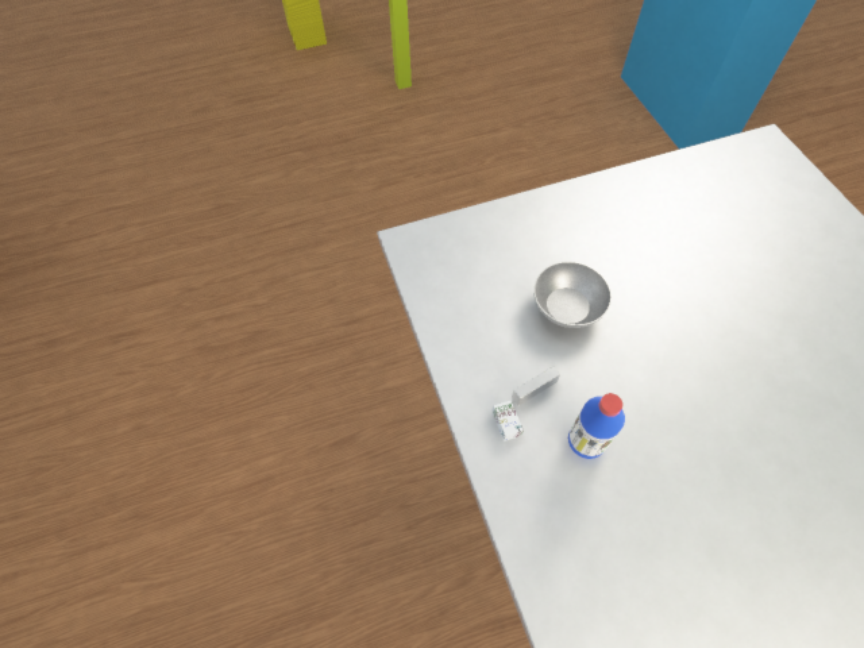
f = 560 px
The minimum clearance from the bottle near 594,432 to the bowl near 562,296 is 15.7 cm.
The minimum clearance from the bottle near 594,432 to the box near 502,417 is 7.5 cm.
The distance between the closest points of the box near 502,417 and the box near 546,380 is 1.2 cm.
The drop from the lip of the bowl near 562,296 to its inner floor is 4.3 cm.
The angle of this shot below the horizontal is 59 degrees.
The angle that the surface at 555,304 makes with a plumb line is 89 degrees.
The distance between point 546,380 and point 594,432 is 14.8 cm.
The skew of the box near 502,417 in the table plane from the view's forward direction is 16 degrees.
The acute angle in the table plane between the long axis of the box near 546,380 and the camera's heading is 60 degrees.
